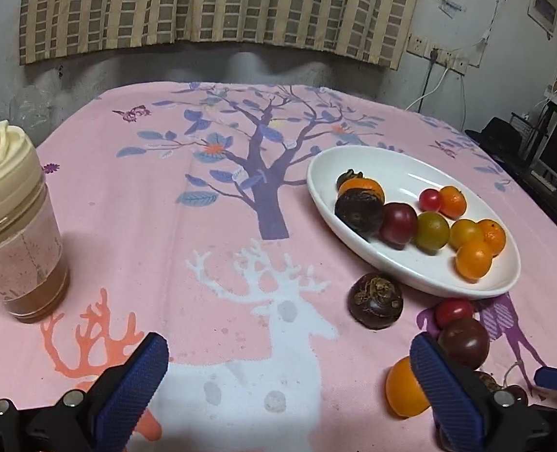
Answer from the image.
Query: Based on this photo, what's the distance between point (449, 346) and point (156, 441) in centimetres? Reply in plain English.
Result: Point (156, 441) lies at a distance from point (449, 346) of about 19.4 cm.
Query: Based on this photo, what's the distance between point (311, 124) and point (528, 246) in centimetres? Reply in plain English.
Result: Point (528, 246) lies at a distance from point (311, 124) of about 39.8 cm.
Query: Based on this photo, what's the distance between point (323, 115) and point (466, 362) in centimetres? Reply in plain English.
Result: Point (466, 362) lies at a distance from point (323, 115) of about 48.5 cm.
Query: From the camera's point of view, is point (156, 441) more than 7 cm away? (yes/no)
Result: Yes
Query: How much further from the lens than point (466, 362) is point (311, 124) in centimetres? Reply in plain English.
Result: The difference in camera distance, point (311, 124) minus point (466, 362), is 32.7 cm.
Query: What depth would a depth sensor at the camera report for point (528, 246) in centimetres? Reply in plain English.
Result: Point (528, 246) sits 32.2 cm from the camera.
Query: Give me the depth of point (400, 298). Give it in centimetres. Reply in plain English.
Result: The range from the camera to point (400, 298) is 20.3 cm.
